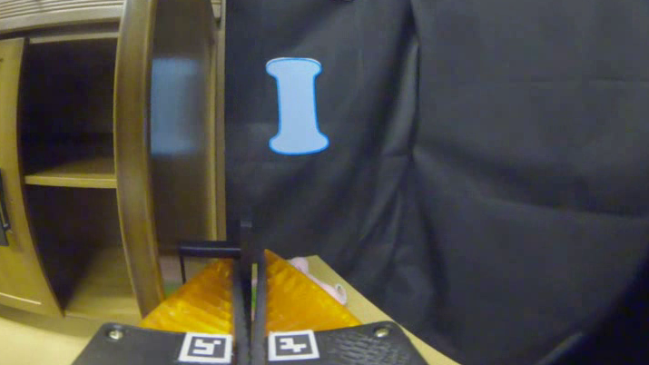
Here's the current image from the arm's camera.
Let me know whether the point at (438, 206) is farther from the camera than 200 centimetres. Answer: no
Compared with the point at (304, 29), is the point at (23, 8) closer to the camera? Answer: yes
Determine whether the point at (251, 137) or the point at (9, 48) is closer to the camera. Answer: point at (9, 48)
